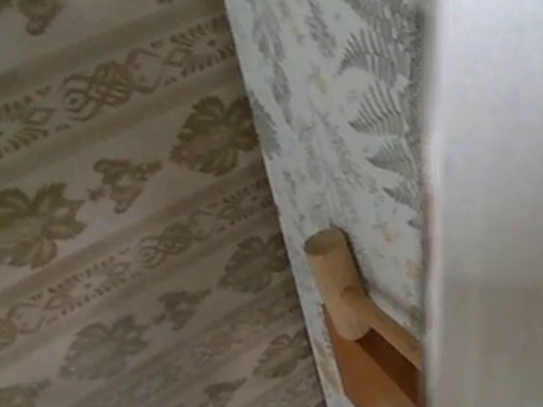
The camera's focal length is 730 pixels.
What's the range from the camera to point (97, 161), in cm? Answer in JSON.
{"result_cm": 48.9}
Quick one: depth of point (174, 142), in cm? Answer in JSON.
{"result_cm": 51.0}
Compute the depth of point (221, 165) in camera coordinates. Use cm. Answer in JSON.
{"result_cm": 54.2}
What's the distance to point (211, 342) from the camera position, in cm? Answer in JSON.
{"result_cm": 65.3}
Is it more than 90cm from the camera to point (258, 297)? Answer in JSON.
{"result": false}
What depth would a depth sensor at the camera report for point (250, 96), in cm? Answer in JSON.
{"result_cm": 49.0}
